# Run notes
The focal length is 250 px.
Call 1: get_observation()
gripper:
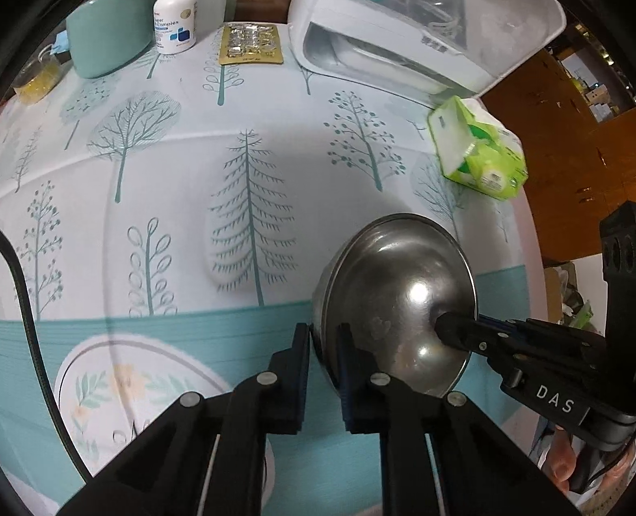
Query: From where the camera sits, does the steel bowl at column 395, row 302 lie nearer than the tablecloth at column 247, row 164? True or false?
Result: true
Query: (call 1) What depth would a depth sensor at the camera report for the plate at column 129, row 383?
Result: About 4.8 inches.
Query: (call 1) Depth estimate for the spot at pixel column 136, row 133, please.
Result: It's 6.1 inches away.
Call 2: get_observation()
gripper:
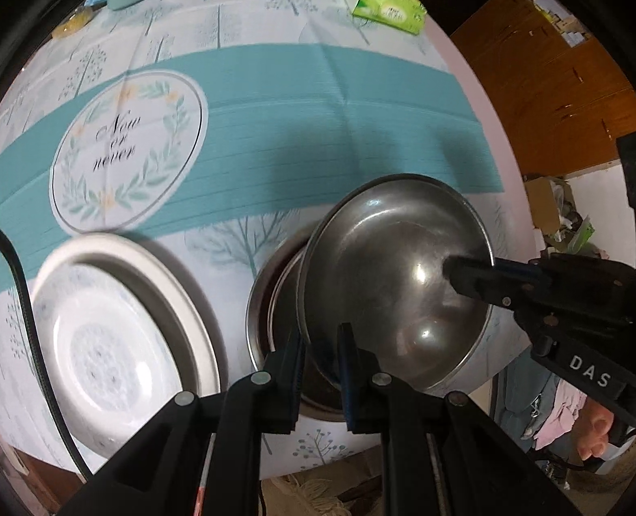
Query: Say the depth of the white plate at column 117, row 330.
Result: Around 5.7 inches.
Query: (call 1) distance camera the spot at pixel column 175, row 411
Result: Close to 2.3 inches.
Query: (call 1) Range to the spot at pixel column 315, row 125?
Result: 8.2 inches.
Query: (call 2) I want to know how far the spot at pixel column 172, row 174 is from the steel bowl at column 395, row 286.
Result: It comes to 7.8 inches.
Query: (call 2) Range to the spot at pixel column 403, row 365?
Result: 5.0 inches or so.
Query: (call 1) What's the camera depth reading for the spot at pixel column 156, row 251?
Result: The depth is 5.9 inches.
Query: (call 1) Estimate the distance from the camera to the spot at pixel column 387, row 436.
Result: 2.1 inches, roughly.
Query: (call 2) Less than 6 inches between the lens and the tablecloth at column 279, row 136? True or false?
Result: false
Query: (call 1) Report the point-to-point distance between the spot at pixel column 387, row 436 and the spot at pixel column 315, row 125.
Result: My estimate is 9.2 inches.
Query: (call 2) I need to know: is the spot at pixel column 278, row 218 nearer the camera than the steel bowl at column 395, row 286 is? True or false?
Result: false
